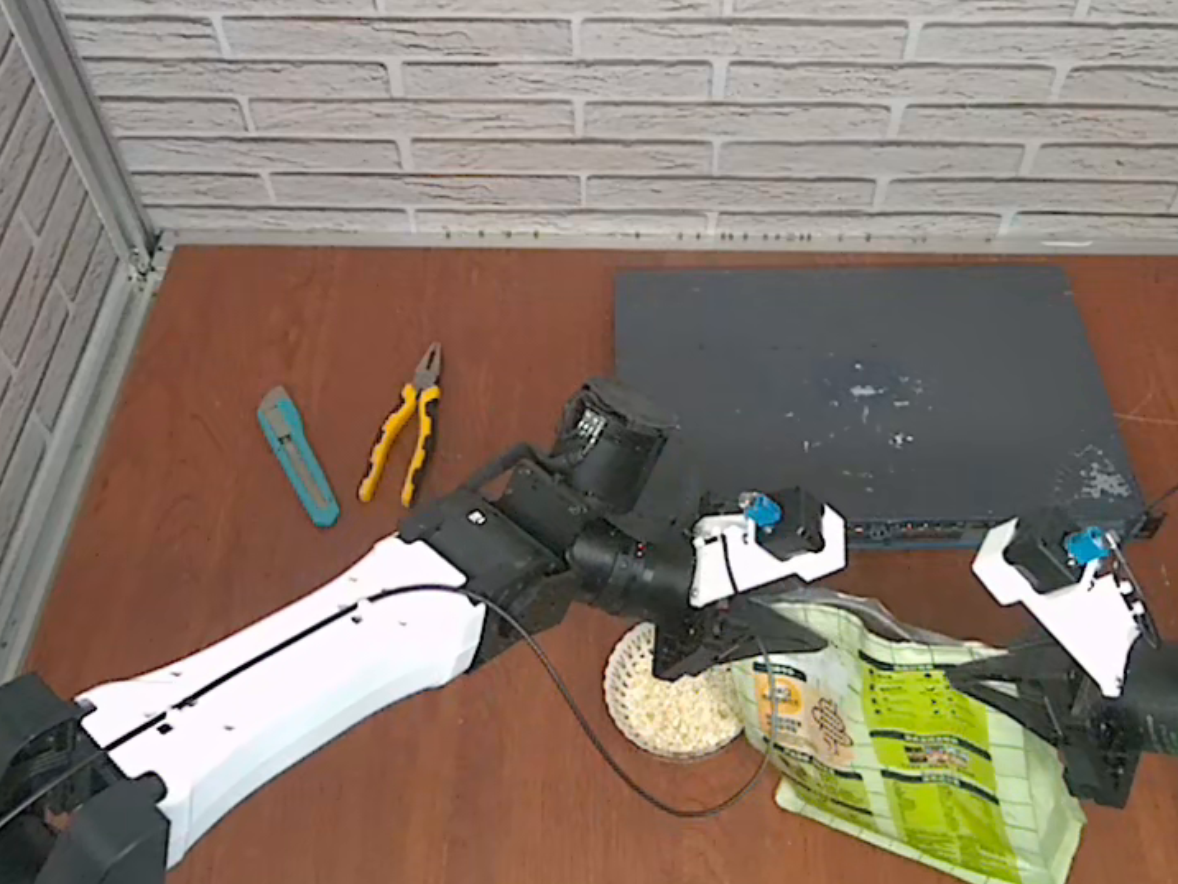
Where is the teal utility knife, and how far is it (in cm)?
(278, 412), 108.4 cm
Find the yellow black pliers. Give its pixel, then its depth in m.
(420, 394), 1.092 m
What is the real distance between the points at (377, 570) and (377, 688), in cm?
5.6
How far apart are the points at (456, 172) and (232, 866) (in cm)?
66.5
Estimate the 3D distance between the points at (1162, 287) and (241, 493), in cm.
91.7
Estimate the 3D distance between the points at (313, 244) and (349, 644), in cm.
80.0
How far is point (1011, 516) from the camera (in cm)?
60.5
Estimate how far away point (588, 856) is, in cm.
85.3
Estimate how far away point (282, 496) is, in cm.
103.7
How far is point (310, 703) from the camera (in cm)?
50.2
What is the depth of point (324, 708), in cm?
51.2
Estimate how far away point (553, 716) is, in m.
0.919
